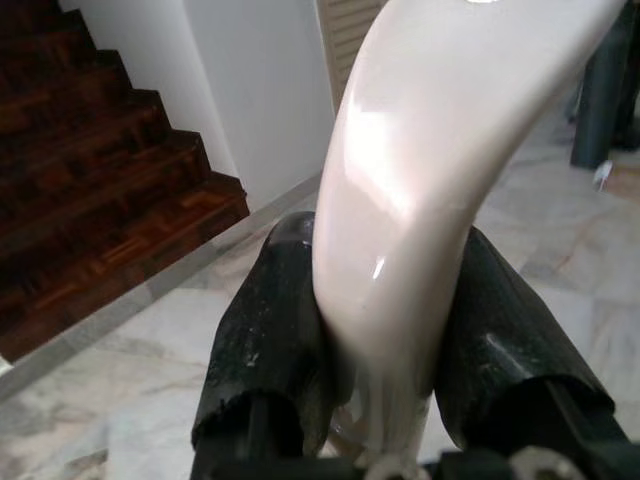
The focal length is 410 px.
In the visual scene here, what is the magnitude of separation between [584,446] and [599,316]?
108.4 cm

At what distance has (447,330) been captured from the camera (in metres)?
0.064

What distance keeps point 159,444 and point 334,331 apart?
1020mm

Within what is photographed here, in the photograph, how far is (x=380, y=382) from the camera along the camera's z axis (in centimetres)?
6.5

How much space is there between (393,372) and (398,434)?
0.69 inches

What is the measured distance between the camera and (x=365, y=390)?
67 millimetres

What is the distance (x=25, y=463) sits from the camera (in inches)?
36.62

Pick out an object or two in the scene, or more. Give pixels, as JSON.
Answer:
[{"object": "dustpan", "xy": [430, 170]}]

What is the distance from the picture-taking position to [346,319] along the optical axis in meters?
0.061

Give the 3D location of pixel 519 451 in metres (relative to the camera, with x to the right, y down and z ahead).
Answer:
(0.041, 0.045, 0.083)

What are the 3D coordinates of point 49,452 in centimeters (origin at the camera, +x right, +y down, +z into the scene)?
(-63.1, 50.5, 93.9)

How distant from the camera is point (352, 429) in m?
0.073

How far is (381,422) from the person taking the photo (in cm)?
7.0

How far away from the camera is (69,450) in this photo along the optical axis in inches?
36.80
